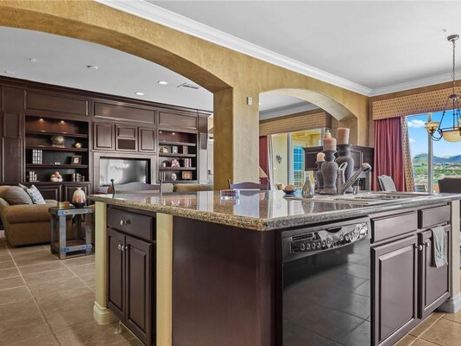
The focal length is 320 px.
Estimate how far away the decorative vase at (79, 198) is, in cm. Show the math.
Edge pixels: (79, 187), (79, 207)
Real size ≈ 26.9 cm
Size in pixels = 207 - 187 = 20 px
Distance from the camera = focal length * real size / size in pixels = 320 * 26.9 / 20 = 430.4 cm
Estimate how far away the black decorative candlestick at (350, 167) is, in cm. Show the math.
Edge pixels: (338, 144), (347, 180)
Real size ≈ 26.9 cm
Size in pixels = sqrt((347 - 338)^2 + (180 - 144)^2) = 37 px
Distance from the camera = focal length * real size / size in pixels = 320 * 26.9 / 37 = 232.6 cm
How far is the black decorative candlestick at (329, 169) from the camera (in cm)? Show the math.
Edge pixels: (331, 150), (328, 194)
Real size ≈ 29.9 cm
Size in pixels = sqrt((331 - 328)^2 + (194 - 150)^2) = 44 px
Distance from the camera = focal length * real size / size in pixels = 320 * 29.9 / 44 = 217.5 cm
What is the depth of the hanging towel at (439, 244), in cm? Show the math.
Edge pixels: (438, 226), (441, 267)
Real size ≈ 27.5 cm
Size in pixels = sqrt((441 - 438)^2 + (267 - 226)^2) = 41 px
Distance from the camera = focal length * real size / size in pixels = 320 * 27.5 / 41 = 214.6 cm
